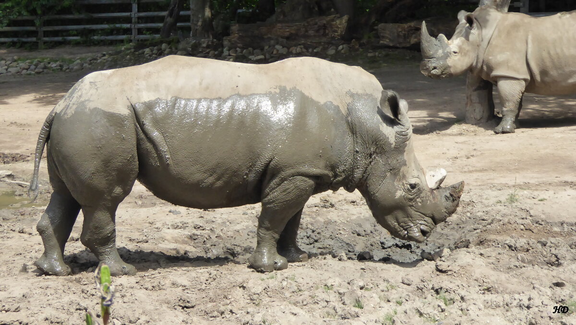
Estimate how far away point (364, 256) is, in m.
11.55
